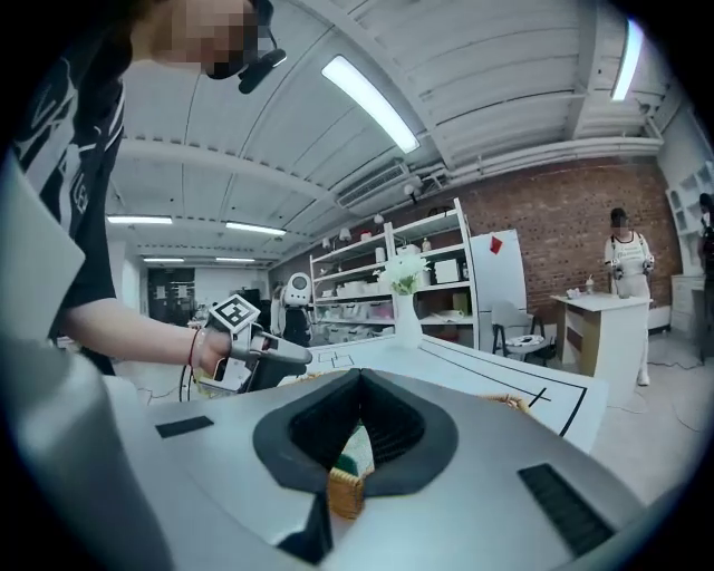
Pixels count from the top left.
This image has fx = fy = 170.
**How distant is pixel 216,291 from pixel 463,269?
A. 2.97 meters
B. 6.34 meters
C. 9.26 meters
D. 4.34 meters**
B. 6.34 meters

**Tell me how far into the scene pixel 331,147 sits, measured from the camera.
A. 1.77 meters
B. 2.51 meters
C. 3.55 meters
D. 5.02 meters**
A. 1.77 meters

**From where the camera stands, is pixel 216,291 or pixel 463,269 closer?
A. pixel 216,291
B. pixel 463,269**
B. pixel 463,269

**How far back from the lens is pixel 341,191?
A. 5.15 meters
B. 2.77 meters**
B. 2.77 meters

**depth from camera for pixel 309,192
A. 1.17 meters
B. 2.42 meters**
B. 2.42 meters

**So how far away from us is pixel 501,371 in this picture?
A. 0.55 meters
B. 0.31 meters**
B. 0.31 meters

